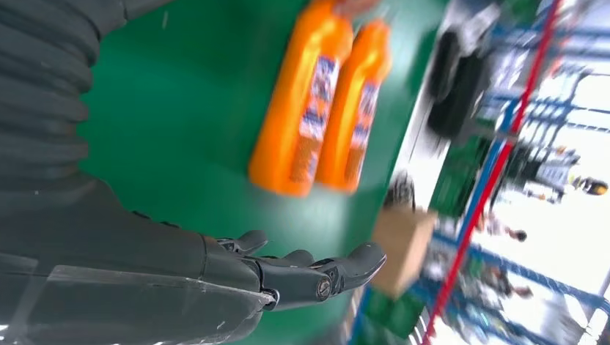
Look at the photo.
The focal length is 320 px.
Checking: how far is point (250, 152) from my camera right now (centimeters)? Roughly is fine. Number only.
43
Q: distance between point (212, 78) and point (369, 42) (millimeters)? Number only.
261
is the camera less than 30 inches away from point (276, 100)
Yes.
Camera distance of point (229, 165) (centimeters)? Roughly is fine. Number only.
41
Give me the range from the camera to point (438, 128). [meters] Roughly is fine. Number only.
0.98
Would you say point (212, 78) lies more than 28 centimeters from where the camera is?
Yes.
